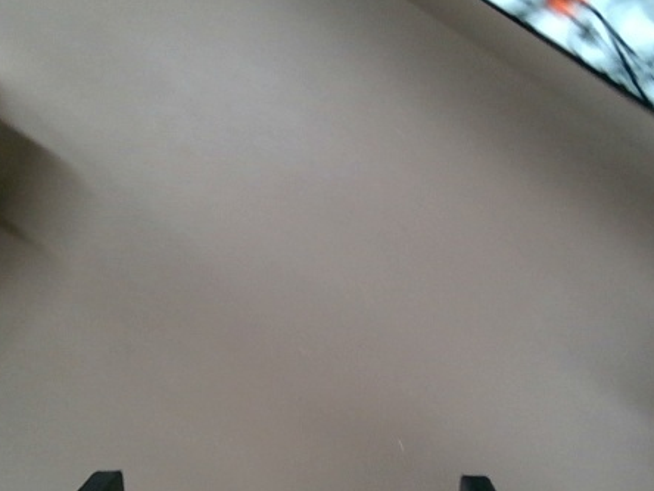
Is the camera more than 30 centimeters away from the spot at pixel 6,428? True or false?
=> True
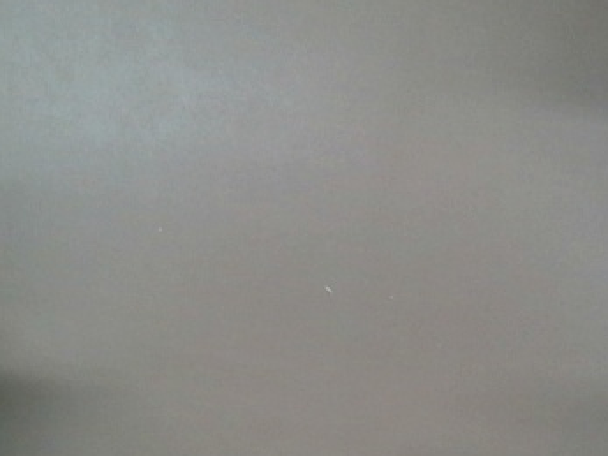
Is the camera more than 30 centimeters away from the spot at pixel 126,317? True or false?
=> True
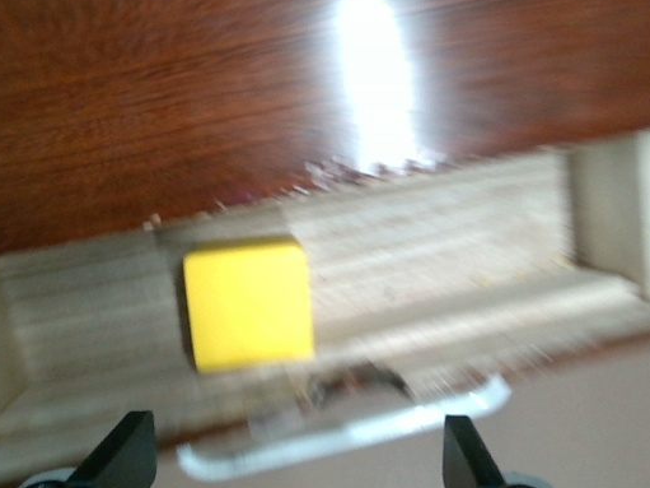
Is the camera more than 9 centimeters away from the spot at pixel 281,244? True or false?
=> True
